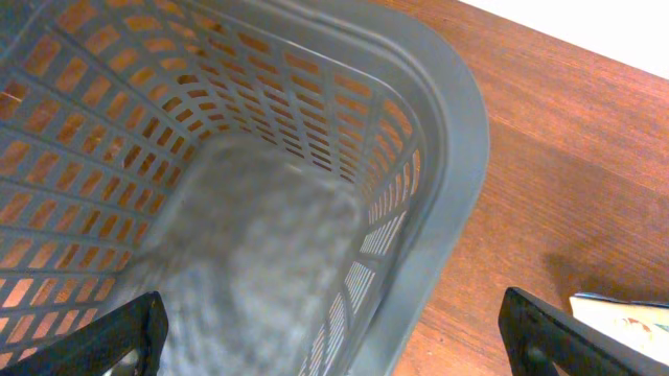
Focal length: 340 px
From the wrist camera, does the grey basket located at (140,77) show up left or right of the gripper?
left
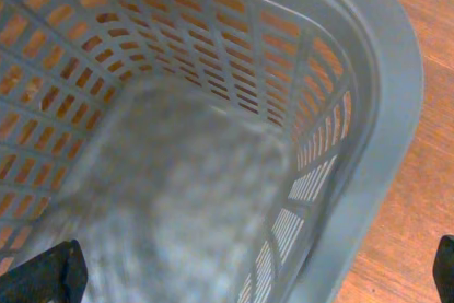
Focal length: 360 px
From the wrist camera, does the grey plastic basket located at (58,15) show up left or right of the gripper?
left
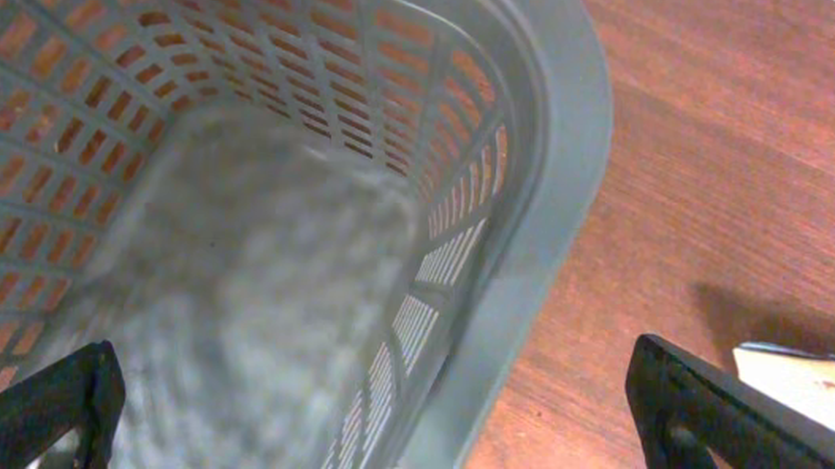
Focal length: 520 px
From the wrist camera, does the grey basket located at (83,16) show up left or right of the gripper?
left
